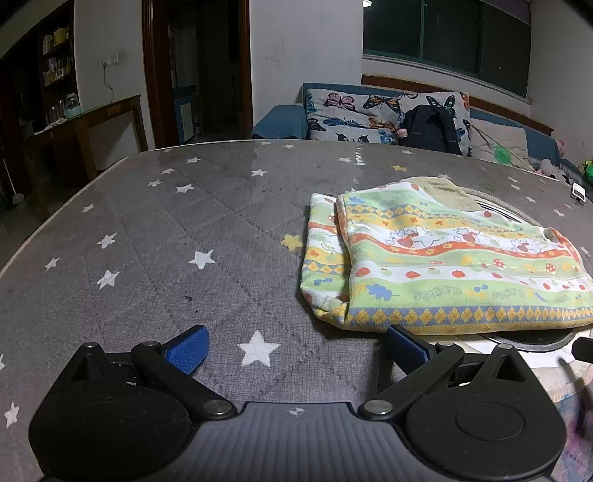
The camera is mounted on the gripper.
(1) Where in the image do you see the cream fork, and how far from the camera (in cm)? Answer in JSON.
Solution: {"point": null, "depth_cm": null}
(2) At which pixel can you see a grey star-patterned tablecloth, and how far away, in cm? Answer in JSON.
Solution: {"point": [166, 230], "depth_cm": 26}
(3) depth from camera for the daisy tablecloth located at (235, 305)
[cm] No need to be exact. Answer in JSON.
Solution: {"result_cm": null}
